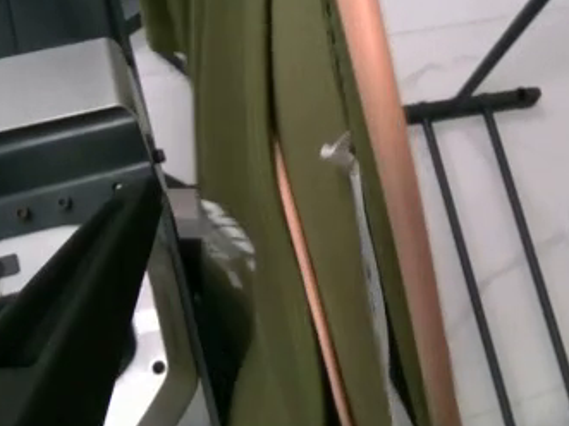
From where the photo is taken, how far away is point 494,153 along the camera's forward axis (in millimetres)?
1142

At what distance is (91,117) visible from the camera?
1.164 feet

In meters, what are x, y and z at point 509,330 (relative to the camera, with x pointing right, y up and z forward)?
(0.439, -0.229, 1.051)

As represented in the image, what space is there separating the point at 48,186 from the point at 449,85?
3.261 feet

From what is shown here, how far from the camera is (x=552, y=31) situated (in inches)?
48.38

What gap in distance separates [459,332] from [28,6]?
3.008ft

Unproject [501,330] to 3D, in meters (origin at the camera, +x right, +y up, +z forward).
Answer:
(0.421, -0.228, 1.050)

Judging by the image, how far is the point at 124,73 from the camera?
0.369 metres

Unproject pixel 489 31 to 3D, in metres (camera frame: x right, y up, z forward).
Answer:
(0.462, 0.412, 1.217)

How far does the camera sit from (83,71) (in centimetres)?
36.0

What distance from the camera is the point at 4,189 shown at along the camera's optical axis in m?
0.368

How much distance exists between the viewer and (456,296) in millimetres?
1063

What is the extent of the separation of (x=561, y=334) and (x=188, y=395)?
950 millimetres

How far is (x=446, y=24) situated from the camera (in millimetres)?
1216

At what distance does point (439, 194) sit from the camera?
1111 mm

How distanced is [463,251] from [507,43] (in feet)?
1.334
